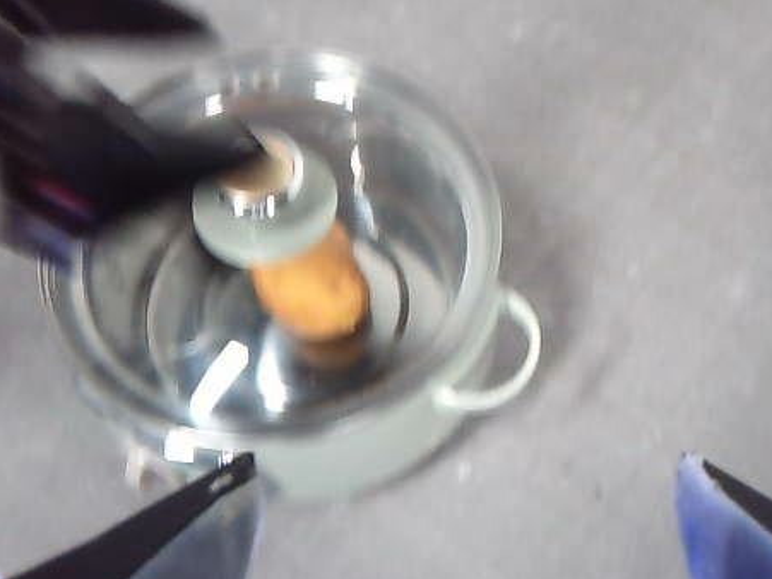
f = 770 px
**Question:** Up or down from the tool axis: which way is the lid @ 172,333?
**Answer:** down

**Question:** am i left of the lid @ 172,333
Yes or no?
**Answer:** no

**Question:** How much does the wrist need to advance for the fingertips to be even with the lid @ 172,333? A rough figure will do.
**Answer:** 0.34m

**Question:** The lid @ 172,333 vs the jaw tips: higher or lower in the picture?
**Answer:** higher

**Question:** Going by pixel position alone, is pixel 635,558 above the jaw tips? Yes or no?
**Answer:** no

